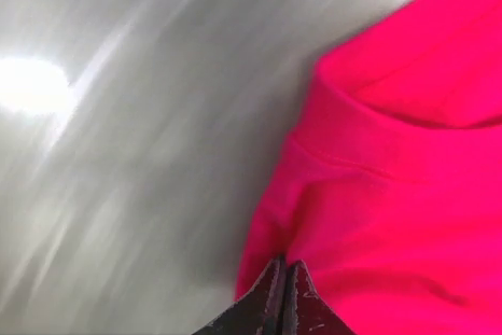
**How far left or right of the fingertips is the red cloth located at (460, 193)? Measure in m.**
0.061 m to the right

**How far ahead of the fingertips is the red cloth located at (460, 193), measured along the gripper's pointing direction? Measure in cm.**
2.2 cm

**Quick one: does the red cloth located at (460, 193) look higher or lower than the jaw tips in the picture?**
higher

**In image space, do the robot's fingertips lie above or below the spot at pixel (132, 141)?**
below

